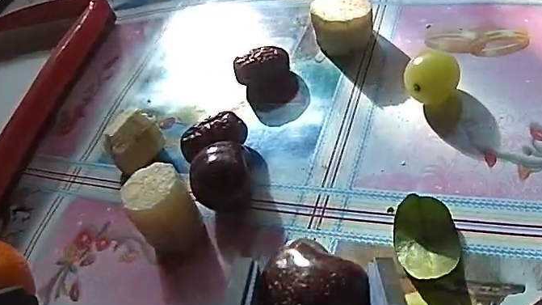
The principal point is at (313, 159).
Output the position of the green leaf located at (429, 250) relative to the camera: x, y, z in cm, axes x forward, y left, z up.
17.3, -4.3, -3.6

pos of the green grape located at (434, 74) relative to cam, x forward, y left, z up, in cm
20.7, -5.3, 3.2

